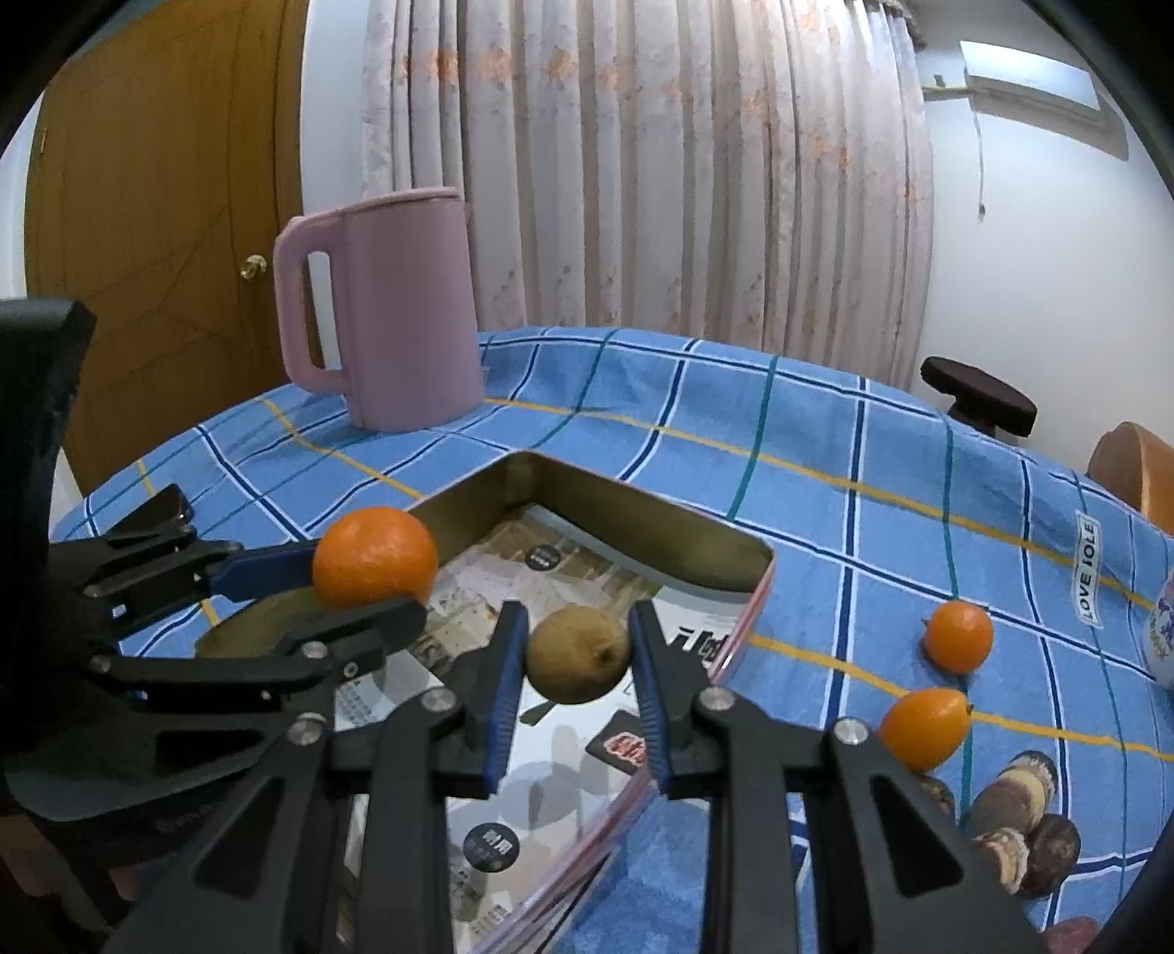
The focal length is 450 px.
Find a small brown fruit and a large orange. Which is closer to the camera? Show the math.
Small brown fruit: at (580, 650), depth ≈ 10.2 cm
Large orange: at (376, 555), depth ≈ 13.9 cm
Comparison: 10.2 < 13.9
Closer: small brown fruit
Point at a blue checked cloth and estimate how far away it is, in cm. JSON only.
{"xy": [886, 511], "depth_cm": 25.2}
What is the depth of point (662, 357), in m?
0.371
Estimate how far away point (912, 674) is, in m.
0.155
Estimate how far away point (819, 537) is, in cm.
24.1
